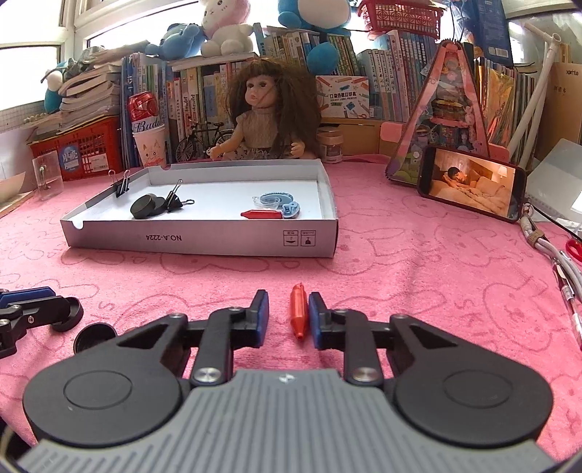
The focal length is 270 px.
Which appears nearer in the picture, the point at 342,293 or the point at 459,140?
the point at 342,293

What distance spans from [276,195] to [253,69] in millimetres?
282

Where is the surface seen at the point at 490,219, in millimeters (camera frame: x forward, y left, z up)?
(297, -280, 17)

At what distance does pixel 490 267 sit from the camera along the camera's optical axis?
0.665ft

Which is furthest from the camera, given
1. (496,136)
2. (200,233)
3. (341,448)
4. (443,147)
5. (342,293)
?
(496,136)

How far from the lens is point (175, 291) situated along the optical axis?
19.1 centimetres

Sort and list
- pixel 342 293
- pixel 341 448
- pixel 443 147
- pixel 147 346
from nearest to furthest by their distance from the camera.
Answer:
pixel 341 448 < pixel 147 346 < pixel 342 293 < pixel 443 147

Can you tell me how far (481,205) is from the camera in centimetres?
31.2

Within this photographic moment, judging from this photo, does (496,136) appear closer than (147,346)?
No

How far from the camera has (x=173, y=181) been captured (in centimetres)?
43.6

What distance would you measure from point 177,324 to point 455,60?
1.473ft

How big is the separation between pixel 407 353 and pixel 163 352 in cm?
6.7

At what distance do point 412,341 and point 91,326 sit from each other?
18.0cm

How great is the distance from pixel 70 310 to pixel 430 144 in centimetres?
47.0

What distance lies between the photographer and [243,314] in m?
0.10

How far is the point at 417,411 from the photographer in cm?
4.1

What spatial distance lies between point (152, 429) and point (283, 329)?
0.13 metres

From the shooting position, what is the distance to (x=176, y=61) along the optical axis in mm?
523

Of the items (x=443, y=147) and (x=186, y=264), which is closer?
(x=186, y=264)

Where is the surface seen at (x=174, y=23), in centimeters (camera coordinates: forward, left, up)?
(58.8, 34.3, 63.4)

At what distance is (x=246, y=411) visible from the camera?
0.04m

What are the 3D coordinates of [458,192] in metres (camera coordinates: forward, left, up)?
(0.332, -0.245, 0.056)

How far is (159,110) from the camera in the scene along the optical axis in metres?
0.57
